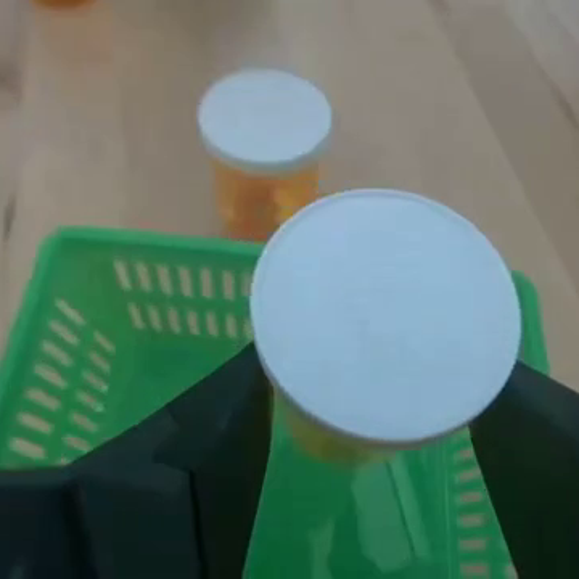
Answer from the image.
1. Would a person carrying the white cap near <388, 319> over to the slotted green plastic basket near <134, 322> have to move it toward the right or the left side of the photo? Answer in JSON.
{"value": "left"}
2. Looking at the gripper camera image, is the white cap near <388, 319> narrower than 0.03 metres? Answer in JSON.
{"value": false}
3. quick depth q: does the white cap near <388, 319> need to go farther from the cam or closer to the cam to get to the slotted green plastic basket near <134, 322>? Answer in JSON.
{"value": "farther"}
